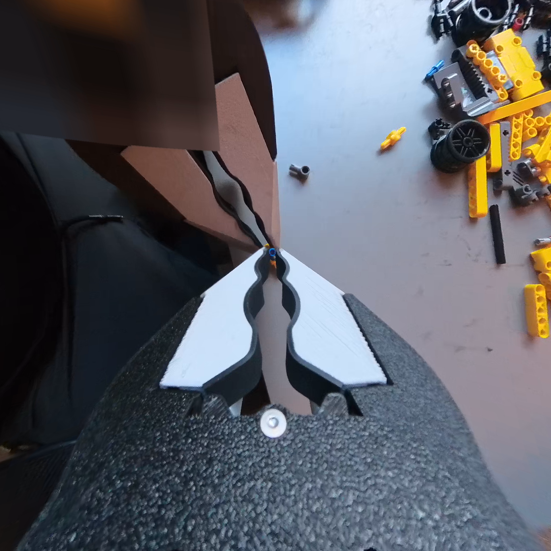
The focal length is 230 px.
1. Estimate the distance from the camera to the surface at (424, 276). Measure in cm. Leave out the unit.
18.0
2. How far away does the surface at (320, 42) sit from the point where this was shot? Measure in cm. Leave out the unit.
19.0
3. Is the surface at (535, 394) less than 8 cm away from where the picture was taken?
no
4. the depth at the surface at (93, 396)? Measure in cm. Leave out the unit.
24.6
